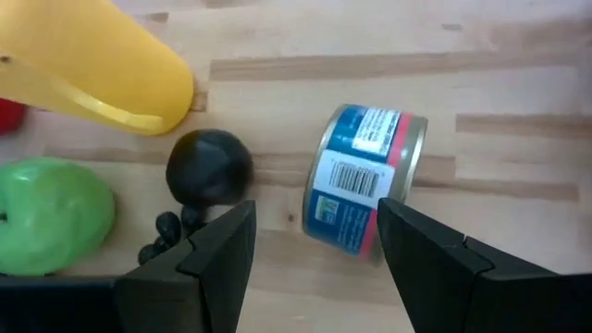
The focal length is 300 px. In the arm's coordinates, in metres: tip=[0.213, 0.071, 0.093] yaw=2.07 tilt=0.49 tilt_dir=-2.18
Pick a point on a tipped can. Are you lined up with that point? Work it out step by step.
Tipped can: at (363, 180)
Where the gripper would land: (332, 209)
Offset right in the image ≈ 0.014 m
Offset up in the image ≈ 0.013 m
Image right, in the arm's axes = (cos(yaw), sin(yaw)) = (cos(2.07), sin(2.07)) = (-0.479, 0.878)
Image up, in the arm's axes = (-sin(yaw), cos(yaw)) = (-0.878, -0.479)
Move = offset right * image right + offset up * image up = 0.014 * (-0.479, 0.878) + 0.013 * (-0.878, -0.479) = (-0.018, 0.006) m
Goal = tip + move = (0.213, 0.071) + (-0.018, 0.006) = (0.195, 0.077) m
Length of the move = sqrt((-0.018)^2 + 0.006^2) = 0.019 m
Lined up (within 0.02 m)? 0.019 < 0.02, so yes
